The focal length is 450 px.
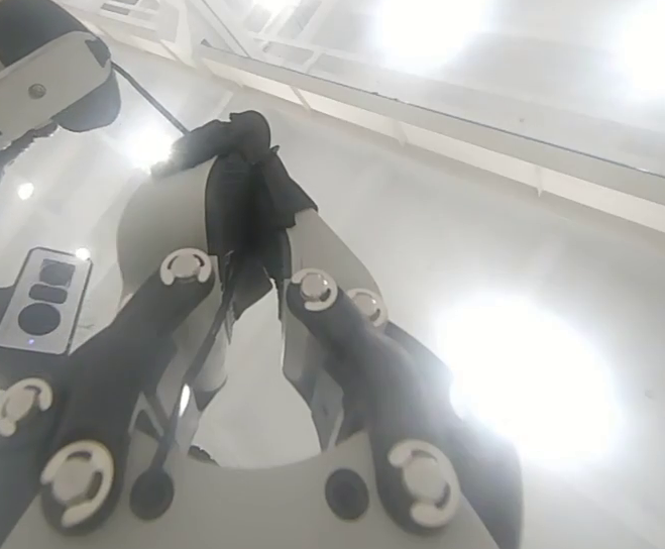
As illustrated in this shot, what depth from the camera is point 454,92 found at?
397.2 centimetres

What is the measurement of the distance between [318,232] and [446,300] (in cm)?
439.6

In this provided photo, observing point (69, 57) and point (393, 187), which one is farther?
point (393, 187)

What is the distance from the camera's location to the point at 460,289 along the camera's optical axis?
4.350 m

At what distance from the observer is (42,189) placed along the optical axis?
16.893ft

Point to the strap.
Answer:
[173, 119]

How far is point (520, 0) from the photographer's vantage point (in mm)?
3713

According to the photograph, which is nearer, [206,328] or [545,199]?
[206,328]

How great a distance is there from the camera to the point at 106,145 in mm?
5069

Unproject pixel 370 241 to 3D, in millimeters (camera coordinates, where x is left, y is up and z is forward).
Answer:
(-347, 373, 4640)

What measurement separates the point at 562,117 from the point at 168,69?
477.1 cm

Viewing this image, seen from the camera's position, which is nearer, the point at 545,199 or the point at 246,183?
the point at 246,183

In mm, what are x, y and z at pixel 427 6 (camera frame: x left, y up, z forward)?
(-909, 2565, 4037)

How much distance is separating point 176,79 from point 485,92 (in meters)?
3.987

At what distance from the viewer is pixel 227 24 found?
5.019 meters

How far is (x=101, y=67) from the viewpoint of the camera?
13.9cm

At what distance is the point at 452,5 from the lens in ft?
12.892

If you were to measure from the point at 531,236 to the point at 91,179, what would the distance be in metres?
4.745
